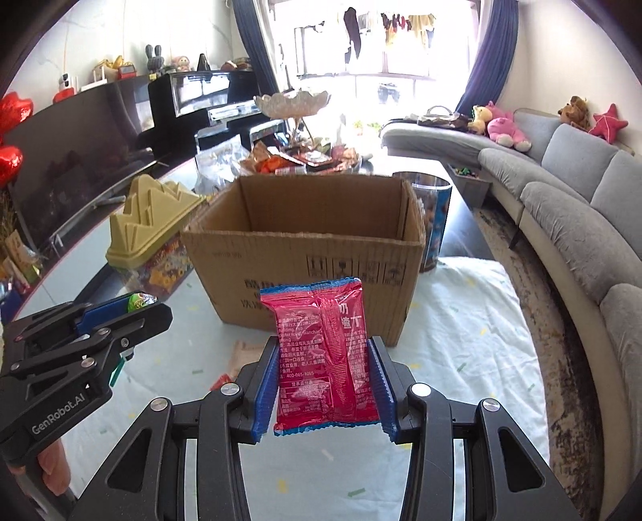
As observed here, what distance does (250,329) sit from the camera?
1.007 feet

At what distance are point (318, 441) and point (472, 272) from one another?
0.330 m

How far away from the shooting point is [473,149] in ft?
4.429

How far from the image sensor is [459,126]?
5.163ft

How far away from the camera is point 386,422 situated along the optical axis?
0.232 ft

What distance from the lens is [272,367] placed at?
3.62 inches

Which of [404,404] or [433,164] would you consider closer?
[404,404]

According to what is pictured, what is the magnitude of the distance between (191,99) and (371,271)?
2117mm

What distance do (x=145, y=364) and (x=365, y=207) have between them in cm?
37.2

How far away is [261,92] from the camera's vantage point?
2050 mm

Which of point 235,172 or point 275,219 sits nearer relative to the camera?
point 275,219

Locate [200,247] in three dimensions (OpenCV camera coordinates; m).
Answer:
(-0.123, -0.028, 0.222)

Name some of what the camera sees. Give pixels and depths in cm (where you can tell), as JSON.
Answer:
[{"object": "box", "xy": [305, 257], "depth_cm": 20.2}, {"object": "clear cylinder container", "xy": [433, 225]}, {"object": "red snack packet", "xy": [325, 357], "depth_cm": 10.6}]

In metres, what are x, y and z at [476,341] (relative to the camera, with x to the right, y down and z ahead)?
(0.194, 0.084, 0.266)

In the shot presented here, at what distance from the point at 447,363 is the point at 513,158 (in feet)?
4.998

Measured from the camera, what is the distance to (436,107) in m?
2.640

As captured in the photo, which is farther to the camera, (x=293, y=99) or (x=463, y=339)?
(x=293, y=99)

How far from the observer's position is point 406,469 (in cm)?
16.8
